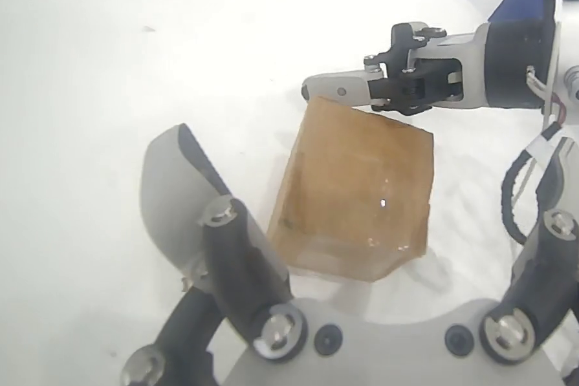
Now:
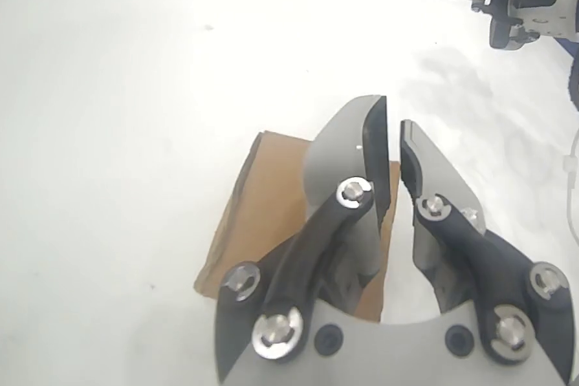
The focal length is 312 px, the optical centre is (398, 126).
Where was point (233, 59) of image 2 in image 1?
[183, 67]
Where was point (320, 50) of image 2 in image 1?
[284, 55]
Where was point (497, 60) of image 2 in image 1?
hidden
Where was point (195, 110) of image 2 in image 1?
[142, 130]
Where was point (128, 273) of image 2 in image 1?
[80, 342]
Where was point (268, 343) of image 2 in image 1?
on the gripper
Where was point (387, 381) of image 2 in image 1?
on the gripper
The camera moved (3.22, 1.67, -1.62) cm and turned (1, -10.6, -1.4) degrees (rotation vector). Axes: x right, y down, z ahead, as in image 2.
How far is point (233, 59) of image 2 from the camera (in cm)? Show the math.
Same point in image 1: (183, 67)
Lens distortion: too large to triangulate
Depth ~ 29.2 cm
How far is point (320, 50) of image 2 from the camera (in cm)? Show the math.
Same point in image 1: (284, 55)
Lens distortion: small
Without the rotation = (284, 55) rotated by (-1, 10.6, 1.4) degrees = (348, 62)
Shift in x = 348 - 320 = 28 px
Pixels from centre = 348 - 398 = -50 px
Depth = (focal length * move right - pixels from centre * move ahead) / shift = (312 * 3.22 - (-50) * (-1.62)) / 28 = (1004.64 - 81) / 28 = 923.64 / 28 = 33.0 cm
